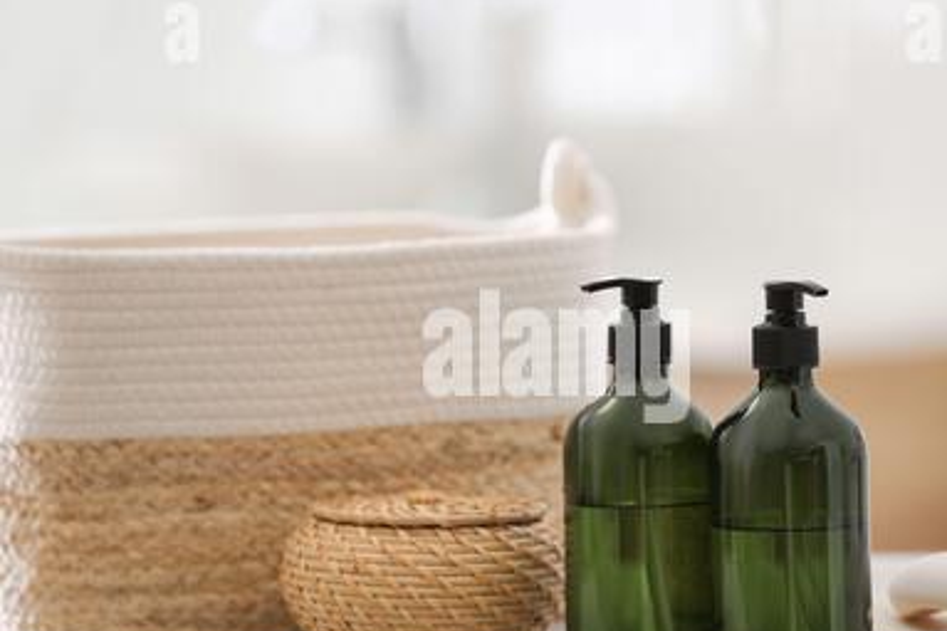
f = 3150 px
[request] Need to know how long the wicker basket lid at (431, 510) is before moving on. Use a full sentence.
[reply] In the real world, the longest dimension of the wicker basket lid at (431, 510) is about 0.12 metres.
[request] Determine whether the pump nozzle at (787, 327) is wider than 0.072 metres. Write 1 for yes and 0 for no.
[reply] 0
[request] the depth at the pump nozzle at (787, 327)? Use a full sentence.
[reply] The scene depth at the pump nozzle at (787, 327) is 1.56 metres.
